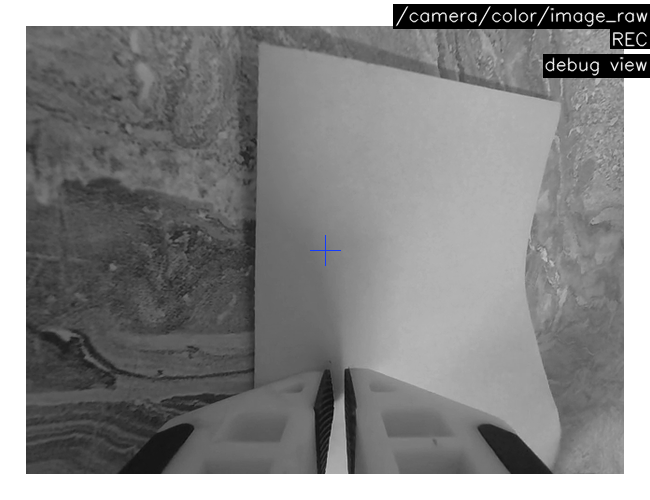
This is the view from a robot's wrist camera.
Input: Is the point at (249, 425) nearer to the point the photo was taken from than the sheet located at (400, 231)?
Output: yes
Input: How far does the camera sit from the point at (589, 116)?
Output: 129 millimeters
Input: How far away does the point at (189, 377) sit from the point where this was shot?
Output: 72 millimeters
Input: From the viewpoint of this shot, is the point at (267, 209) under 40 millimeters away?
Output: no
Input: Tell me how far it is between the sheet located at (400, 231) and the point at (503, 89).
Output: 51 millimeters
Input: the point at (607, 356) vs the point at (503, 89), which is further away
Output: the point at (607, 356)
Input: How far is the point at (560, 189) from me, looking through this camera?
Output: 131 millimeters
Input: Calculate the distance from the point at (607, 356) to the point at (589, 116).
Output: 148 millimeters
